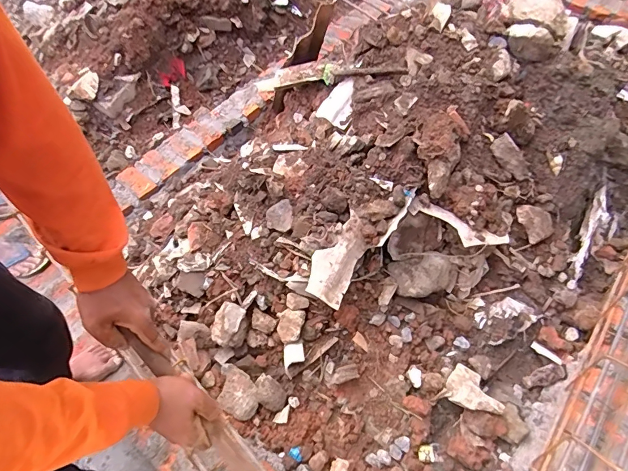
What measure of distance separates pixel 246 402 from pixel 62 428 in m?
0.619

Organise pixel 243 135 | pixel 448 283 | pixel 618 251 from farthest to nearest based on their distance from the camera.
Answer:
pixel 243 135
pixel 618 251
pixel 448 283

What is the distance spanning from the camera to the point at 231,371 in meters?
0.986

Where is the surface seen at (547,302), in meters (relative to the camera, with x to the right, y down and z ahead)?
(0.608, 0.175, 1.048)

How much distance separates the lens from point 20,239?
129.2cm

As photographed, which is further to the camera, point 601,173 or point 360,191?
point 601,173

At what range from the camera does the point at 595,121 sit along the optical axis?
1.032 metres

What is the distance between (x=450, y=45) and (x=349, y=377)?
873mm

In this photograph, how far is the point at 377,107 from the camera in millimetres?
1071

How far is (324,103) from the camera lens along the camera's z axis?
1118 millimetres

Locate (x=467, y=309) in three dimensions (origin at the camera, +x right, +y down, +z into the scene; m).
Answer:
(0.397, 0.193, 1.043)

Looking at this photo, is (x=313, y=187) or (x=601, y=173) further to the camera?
(x=601, y=173)

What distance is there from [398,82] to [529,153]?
1.309 ft

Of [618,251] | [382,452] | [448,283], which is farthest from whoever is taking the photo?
[618,251]

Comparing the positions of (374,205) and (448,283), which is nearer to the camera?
(374,205)

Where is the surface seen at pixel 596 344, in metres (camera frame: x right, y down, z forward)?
(0.676, 0.261, 0.964)

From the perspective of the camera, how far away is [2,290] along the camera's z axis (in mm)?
610

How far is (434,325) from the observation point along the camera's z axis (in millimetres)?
1001

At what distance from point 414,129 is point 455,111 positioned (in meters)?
0.112

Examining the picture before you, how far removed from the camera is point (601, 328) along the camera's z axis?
0.975 m

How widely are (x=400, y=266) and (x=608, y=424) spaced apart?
0.554m

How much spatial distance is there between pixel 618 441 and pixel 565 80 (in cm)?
86.7

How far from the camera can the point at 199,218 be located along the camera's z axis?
3.578 ft
